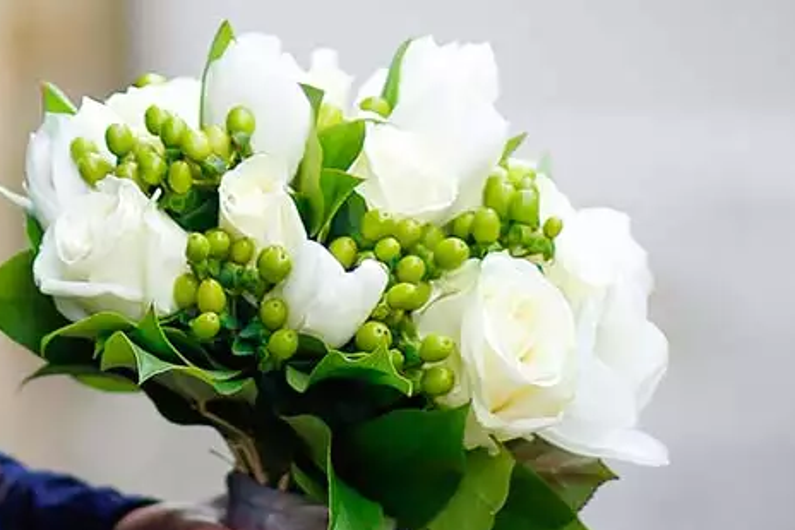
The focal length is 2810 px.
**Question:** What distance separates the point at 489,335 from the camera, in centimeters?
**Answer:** 98.9 centimeters

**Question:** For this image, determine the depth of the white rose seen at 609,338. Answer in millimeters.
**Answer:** 1052 millimeters

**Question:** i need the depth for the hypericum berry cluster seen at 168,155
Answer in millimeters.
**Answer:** 1041 millimeters

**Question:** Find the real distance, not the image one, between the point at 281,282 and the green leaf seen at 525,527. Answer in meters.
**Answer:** 0.159 meters

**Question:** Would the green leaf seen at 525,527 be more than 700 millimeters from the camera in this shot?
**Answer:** Yes

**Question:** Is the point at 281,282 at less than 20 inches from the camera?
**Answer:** No

